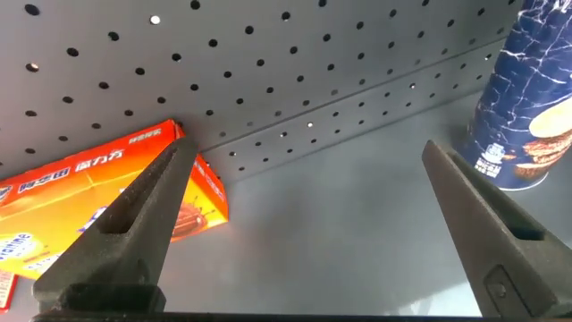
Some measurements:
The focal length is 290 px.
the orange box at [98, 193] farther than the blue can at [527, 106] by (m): 0.027
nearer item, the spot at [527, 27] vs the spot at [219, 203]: spot at [527, 27]
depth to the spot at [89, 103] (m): 0.188
